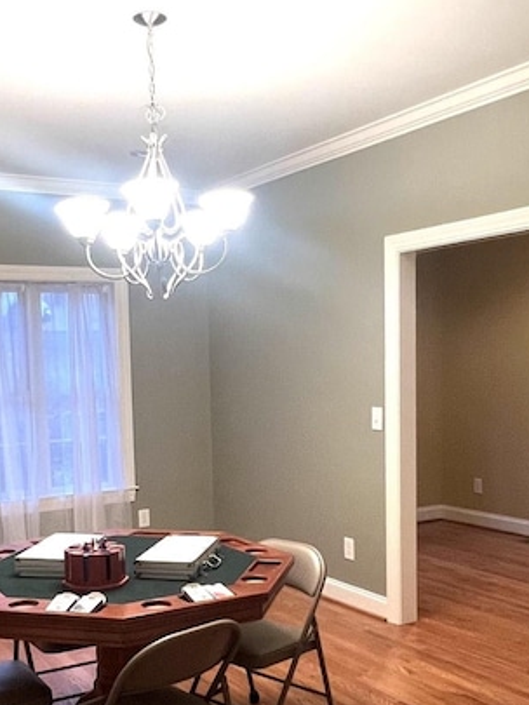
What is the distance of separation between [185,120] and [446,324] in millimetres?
3651

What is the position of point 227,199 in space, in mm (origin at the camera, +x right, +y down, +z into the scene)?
(-136, -524, 2968)

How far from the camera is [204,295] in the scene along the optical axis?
5.90 meters

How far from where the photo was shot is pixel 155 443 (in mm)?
5696

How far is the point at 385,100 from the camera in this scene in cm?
396

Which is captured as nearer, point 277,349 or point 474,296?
point 277,349

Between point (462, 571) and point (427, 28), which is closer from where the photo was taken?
point (427, 28)

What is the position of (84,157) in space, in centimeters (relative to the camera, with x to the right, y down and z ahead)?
(-103, -109, 480)

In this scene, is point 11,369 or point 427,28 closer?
point 427,28

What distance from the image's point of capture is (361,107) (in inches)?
159

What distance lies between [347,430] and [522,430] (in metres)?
2.45

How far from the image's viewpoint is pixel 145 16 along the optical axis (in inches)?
114

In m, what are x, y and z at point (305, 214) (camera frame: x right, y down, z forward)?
(0.23, -0.78, 4.93)

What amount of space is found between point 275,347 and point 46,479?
169cm

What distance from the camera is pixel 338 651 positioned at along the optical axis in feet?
13.0

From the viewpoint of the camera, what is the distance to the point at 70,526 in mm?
5276

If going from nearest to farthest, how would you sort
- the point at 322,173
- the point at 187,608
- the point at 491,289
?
1. the point at 187,608
2. the point at 322,173
3. the point at 491,289

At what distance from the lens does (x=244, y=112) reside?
4033mm

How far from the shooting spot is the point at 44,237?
5320 mm

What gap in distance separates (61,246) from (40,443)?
1.27 meters

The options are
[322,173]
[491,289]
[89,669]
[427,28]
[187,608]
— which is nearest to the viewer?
[187,608]

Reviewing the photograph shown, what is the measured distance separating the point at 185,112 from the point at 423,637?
2.84 meters

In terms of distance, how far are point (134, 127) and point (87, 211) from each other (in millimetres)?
1395
